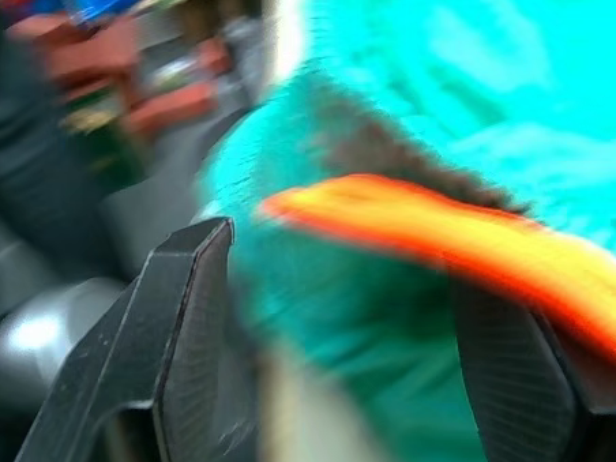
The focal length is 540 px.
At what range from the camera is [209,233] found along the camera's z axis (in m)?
0.083

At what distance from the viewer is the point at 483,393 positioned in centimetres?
7.6

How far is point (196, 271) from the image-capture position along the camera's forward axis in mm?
74

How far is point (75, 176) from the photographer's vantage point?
0.902 meters

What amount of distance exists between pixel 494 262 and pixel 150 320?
42mm

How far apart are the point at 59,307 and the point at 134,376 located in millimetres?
412

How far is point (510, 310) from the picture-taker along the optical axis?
66 mm

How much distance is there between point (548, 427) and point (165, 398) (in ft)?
0.141

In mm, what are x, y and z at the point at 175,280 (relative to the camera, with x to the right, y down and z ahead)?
(-18, 6, 72)

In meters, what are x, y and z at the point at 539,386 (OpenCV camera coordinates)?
(0.027, 0.018, 0.063)

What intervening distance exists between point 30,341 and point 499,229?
0.409 meters

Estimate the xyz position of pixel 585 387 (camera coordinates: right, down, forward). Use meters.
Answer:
(0.029, 0.016, 0.057)

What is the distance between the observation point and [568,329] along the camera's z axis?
62mm

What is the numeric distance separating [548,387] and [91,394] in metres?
0.051

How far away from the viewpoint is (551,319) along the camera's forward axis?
6.3 cm

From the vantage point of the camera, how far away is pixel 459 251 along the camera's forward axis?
0.067 m

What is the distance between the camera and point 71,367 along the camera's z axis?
0.208 feet
